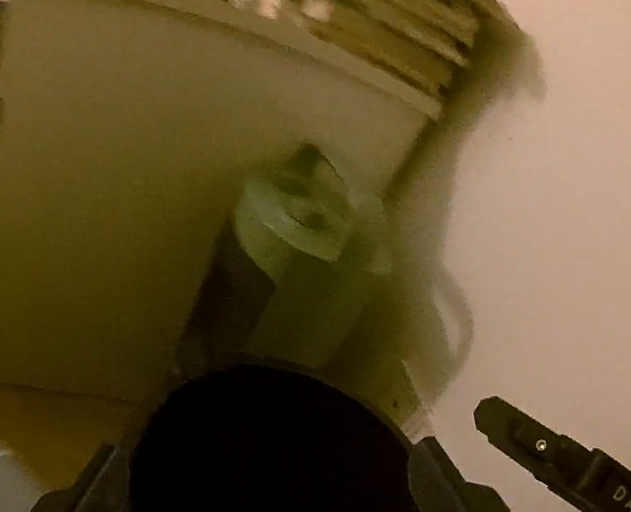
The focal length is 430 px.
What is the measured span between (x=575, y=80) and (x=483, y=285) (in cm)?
28.7

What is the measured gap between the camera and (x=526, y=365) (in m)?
0.41

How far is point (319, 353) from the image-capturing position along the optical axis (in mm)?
523

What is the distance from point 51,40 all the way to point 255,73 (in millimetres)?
252

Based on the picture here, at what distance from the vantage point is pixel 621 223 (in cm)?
35.2

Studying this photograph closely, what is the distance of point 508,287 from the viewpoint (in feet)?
1.50

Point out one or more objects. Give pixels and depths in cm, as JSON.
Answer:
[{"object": "white cabinet", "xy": [138, 183], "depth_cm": 53.5}, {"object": "green roll", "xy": [300, 218], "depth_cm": 44.8}, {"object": "black round trash bin", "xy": [279, 428], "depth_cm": 40.2}]

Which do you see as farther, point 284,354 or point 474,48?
point 474,48

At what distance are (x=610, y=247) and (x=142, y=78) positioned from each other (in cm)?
53.9

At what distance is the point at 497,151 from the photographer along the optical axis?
52.1cm

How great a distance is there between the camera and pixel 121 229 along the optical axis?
0.56m

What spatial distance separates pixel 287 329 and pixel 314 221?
0.12m

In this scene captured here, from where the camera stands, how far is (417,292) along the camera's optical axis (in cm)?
58.2

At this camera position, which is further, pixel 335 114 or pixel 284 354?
pixel 335 114

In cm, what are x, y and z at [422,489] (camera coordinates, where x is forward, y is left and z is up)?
(9.4, -2.8, -5.6)

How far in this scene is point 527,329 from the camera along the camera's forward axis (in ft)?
1.38

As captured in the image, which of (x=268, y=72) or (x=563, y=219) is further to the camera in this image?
(x=268, y=72)

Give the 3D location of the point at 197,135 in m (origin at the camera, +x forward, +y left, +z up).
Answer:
(0.522, 0.144, 0.158)
